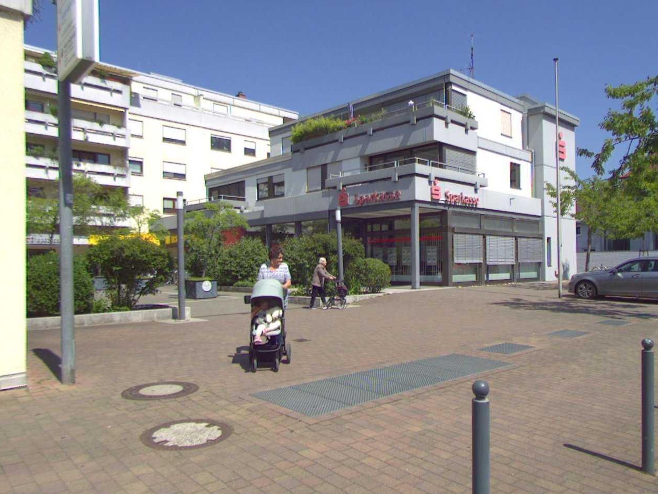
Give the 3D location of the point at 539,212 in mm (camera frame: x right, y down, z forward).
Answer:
(11475, -1830, 27823)

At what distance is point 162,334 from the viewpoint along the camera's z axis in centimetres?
976

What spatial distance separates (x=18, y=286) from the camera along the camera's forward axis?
565 cm

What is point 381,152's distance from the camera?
25.4 m

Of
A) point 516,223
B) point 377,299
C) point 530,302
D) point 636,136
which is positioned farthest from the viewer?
point 516,223

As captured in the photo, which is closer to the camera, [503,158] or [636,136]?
[636,136]

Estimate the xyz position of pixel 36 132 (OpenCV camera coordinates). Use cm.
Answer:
(-1824, -690, 3304)

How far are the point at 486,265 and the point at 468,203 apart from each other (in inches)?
127

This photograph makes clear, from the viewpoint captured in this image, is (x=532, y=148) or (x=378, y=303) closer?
(x=378, y=303)

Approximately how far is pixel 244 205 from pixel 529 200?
55.4 ft

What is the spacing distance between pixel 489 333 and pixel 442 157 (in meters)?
14.4

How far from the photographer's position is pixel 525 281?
25877 millimetres

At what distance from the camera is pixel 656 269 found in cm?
1587

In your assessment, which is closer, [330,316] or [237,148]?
[330,316]

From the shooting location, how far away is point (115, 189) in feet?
119

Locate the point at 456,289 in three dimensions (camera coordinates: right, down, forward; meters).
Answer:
(5.02, 1.60, 20.17)

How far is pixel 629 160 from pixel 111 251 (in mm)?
13000

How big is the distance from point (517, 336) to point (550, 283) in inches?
647

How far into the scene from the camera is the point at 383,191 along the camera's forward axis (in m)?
21.8

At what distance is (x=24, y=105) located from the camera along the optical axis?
5739mm

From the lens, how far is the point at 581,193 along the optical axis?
64.6 feet

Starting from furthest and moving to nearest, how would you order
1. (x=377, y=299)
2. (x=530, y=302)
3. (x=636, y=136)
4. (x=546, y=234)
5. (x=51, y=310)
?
(x=546, y=234)
(x=377, y=299)
(x=530, y=302)
(x=636, y=136)
(x=51, y=310)

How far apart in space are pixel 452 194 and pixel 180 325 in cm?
1421
